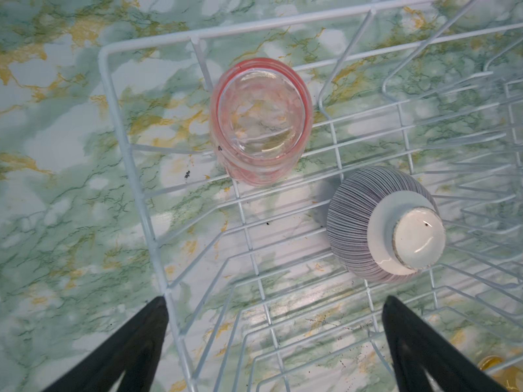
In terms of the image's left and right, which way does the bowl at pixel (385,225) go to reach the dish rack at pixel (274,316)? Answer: left
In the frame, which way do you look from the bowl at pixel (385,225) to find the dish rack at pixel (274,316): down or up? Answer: down
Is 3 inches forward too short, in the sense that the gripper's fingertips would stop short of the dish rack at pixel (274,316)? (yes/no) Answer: yes
